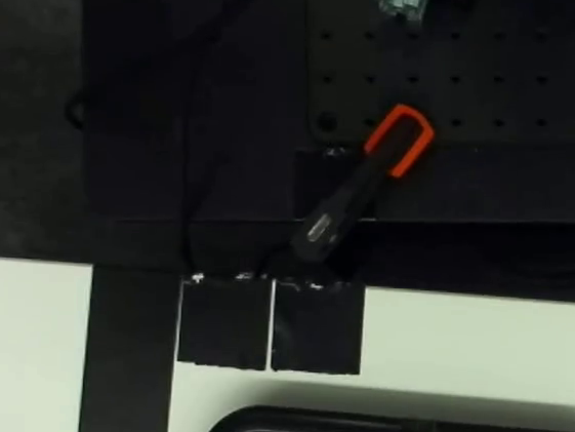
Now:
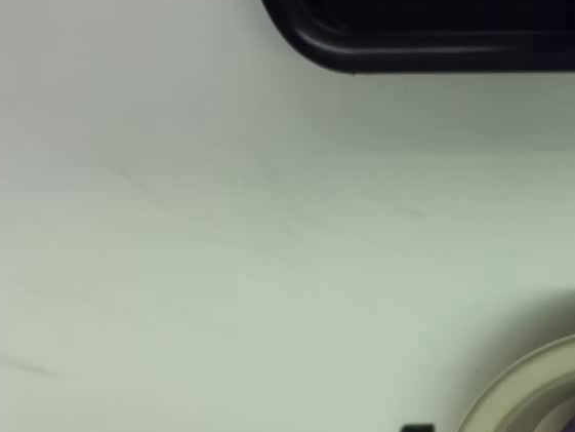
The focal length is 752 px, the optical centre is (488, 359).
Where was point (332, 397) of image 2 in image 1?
out of view
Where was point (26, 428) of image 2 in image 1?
out of view
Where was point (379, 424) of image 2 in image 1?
out of view
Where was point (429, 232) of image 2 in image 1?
out of view
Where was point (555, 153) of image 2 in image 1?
out of view
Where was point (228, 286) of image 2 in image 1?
out of view
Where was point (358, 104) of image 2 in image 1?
out of view
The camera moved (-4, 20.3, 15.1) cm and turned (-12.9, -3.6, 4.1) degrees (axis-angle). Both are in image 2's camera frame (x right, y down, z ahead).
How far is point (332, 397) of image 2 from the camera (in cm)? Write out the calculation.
Same point in image 1: out of view, so can't triangulate
Estimated depth ≈ 35.4 cm
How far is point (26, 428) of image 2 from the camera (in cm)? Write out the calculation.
Same point in image 1: out of view, so can't triangulate
Estimated depth ≈ 36.6 cm
